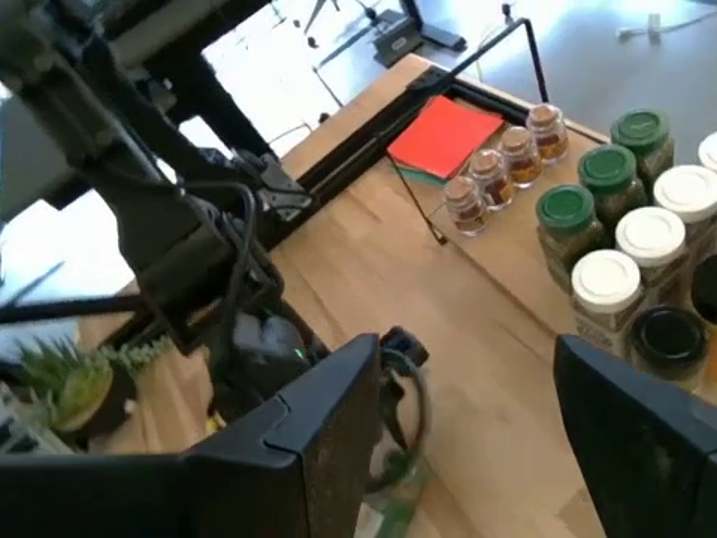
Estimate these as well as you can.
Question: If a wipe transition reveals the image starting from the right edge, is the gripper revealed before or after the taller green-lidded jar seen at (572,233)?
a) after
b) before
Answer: a

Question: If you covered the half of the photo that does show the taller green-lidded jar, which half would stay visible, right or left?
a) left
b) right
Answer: a

